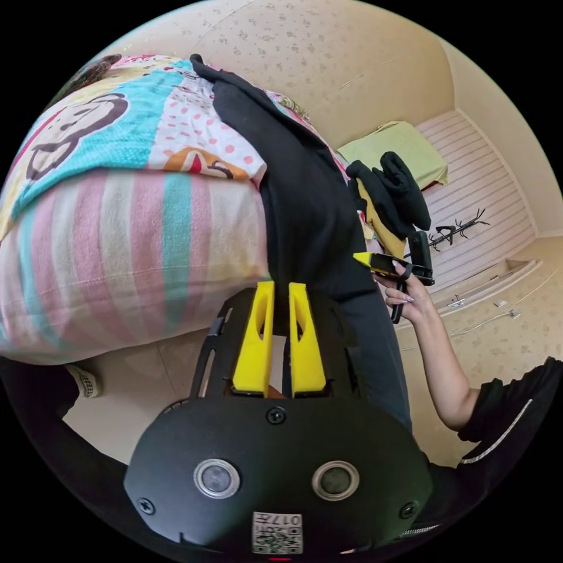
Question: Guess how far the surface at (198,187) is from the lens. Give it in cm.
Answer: 10.2 centimetres

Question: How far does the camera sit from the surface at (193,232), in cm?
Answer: 10.6 centimetres

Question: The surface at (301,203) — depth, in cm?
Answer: 17.3 centimetres

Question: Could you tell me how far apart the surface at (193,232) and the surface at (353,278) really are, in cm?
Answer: 25.5 centimetres

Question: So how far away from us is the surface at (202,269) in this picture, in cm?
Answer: 12.3 centimetres

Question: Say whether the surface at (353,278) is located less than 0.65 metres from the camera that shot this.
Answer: yes

